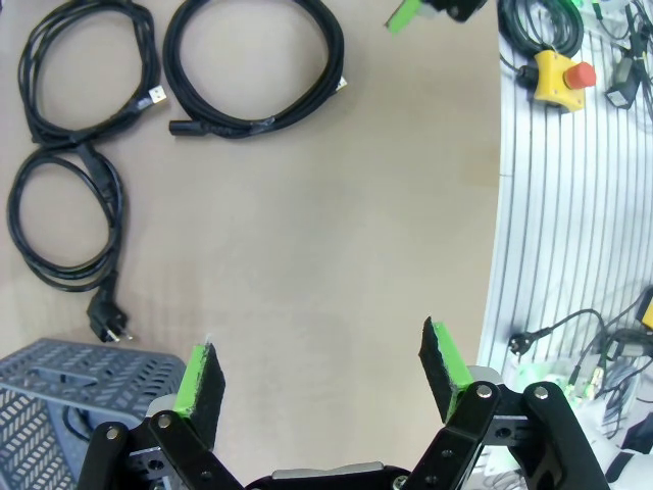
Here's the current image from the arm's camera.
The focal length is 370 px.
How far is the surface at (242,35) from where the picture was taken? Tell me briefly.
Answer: Its depth is about 29.6 cm.
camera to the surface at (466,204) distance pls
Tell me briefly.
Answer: About 33.7 cm from the camera.
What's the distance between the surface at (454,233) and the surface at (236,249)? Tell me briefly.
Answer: Around 20.5 cm, point to point.
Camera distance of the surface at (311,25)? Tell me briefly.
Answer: It's roughly 30.0 cm from the lens.
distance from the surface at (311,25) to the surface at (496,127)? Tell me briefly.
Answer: Roughly 20.3 cm.
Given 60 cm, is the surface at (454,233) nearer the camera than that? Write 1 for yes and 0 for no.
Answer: 1
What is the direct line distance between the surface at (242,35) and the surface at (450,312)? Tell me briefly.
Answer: Straight line: 33.4 cm.
